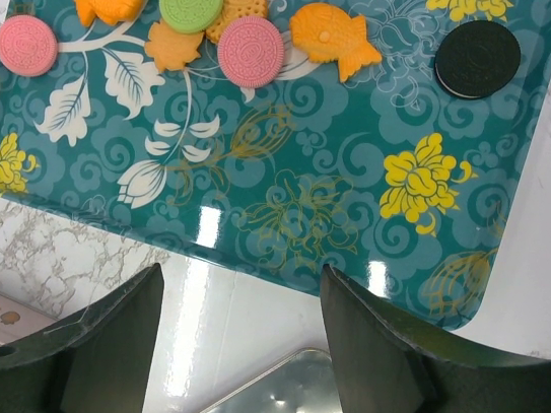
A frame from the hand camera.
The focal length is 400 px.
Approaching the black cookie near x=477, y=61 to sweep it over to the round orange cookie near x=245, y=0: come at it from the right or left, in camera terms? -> right
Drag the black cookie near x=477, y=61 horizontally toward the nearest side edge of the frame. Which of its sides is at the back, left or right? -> left
